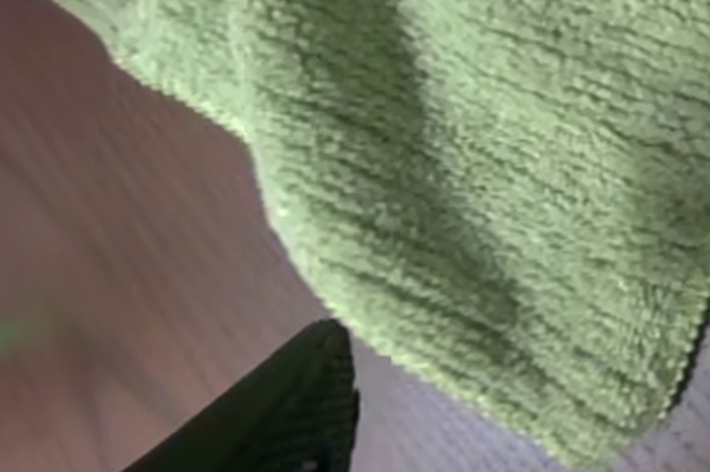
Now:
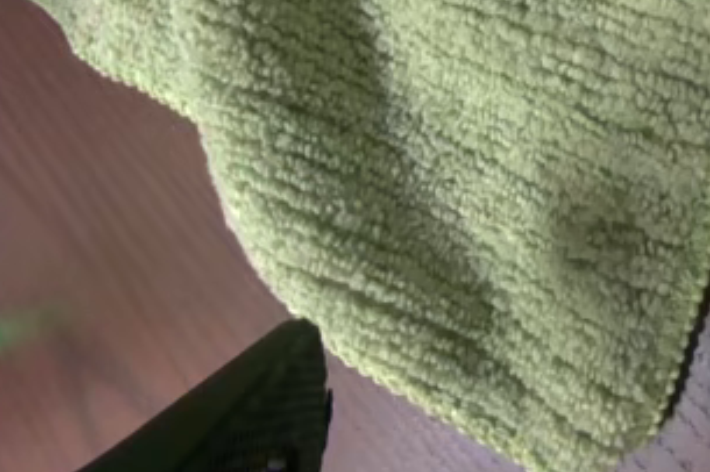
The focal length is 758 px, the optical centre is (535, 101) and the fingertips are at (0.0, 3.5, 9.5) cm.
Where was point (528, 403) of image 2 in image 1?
[550, 390]
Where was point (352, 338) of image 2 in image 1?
[390, 328]
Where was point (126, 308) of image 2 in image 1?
[144, 308]
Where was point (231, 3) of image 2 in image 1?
[288, 21]
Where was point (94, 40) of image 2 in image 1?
[137, 51]
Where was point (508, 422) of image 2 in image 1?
[530, 407]
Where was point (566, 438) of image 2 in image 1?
[585, 420]
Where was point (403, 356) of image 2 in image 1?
[437, 346]
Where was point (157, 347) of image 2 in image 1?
[175, 346]
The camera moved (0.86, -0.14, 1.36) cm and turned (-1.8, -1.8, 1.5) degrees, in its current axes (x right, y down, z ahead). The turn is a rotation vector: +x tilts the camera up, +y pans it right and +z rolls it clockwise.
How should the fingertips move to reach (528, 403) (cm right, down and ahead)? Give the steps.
Match in image 1: (550, 390)
Lens distortion: small
Corrected for the turn = (550, 390) rotated by (1.8, 1.8, -1.5) degrees = (581, 363)
Disparity in x = 581 - 528 = 53 px
Pixels from centre = 581 - 535 = 46 px
Depth = (focal length · move right - pixels from centre · move ahead) / disparity = (758 · 0.86 - 46 · 1.36) / 53 = (651.88 - 62.56) / 53 = 589.32 / 53 = 11.1 cm
Right of the camera = (x - centre x) · depth / focal length = (528 - 535) · 11.1 / 758 = -0.1 cm
Down from the camera = (y - centre y) · depth / focal length = (403 - 101) · 11.1 / 758 = 4.4 cm
Offset = (right, down, depth) - fingertips = (-0.1, 4.4, 11.1) - (0.0, 3.5, 9.5) = (-0.1, 0.9, 1.6) cm
Between the fingers? maybe
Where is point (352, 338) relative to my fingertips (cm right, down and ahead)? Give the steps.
Match in image 1: (390, 328)
Lens distortion: small
Corrected for the turn = (390, 328) rotated by (1.8, 1.8, -1.5) degrees = (421, 304)
Disparity in x = 421 - 352 = 69 px
Pixels from centre = 421 - 535 = -114 px
Depth = (focal length · move right - pixels from centre · move ahead) / disparity = (758 · 0.86 - (-114) · 1.36) / 69 = (651.88 - (-155.04)) / 69 = 806.92 / 69 = 11.7 cm
Right of the camera = (x - centre x) · depth / focal length = (352 - 535) · 11.7 / 758 = -2.8 cm
Down from the camera = (y - centre y) · depth / focal length = (338 - 101) · 11.7 / 758 = 3.7 cm
Offset = (right, down, depth) - fingertips = (-2.8, 3.7, 11.7) - (0.0, 3.5, 9.5) = (-2.8, 0.2, 2.2) cm
Between the fingers? no
